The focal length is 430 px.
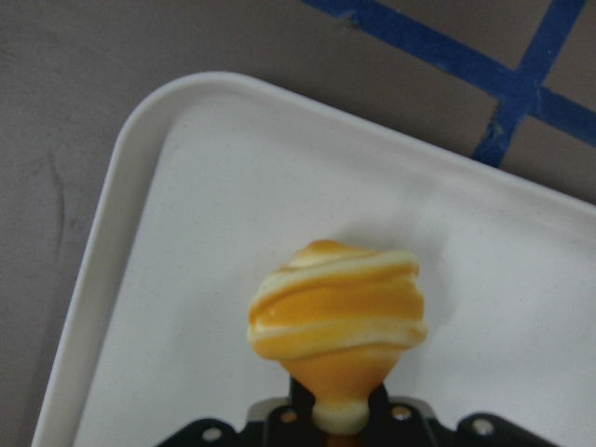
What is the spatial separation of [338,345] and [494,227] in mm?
71

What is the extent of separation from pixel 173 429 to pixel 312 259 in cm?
9.3

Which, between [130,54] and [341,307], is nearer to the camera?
[341,307]

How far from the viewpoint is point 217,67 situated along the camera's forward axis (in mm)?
142

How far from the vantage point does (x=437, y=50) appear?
0.459 ft

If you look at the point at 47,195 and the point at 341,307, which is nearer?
the point at 341,307

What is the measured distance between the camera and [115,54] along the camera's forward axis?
5.59 inches

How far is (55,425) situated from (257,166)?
0.396 ft

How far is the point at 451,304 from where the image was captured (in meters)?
0.152

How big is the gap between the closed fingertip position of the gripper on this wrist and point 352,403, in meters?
0.044

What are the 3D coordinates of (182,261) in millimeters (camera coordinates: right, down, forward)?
(-43, 14, 151)

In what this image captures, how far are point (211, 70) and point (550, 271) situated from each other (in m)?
0.135

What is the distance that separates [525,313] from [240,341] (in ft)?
0.335

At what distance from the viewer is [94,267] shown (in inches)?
5.71

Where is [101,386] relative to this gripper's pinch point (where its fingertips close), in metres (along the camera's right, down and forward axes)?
(-0.086, 0.002, 0.000)

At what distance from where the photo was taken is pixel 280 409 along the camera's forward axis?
0.115 m

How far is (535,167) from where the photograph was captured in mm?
145

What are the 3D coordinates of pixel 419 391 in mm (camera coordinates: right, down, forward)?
(42, 63, 158)

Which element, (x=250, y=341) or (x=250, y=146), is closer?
(x=250, y=341)

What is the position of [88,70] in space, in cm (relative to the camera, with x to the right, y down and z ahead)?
(-7.2, -5.0, 14.3)

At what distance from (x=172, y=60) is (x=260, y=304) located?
85 mm

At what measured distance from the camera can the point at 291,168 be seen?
0.145 metres

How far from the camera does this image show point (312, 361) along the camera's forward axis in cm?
11.6

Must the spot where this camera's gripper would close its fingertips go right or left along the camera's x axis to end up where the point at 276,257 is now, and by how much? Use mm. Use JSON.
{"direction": "left", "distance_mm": 20}
